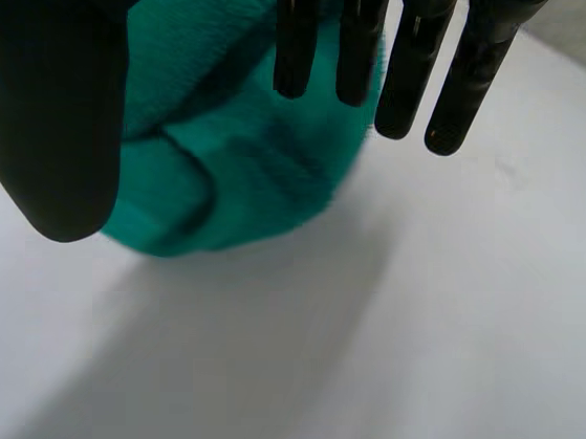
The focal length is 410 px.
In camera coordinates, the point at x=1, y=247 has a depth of 0.16 meters.
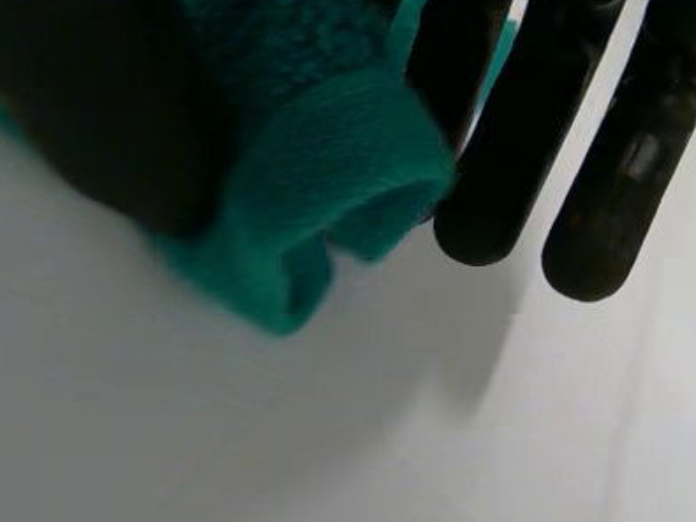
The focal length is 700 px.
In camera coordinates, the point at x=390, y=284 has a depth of 0.15 meters.
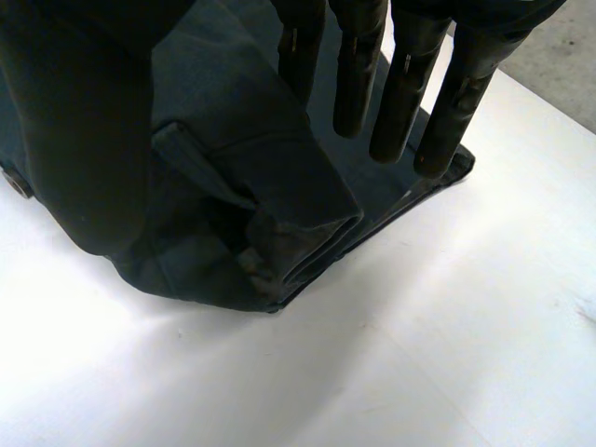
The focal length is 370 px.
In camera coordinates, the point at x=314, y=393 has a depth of 0.20 meters.
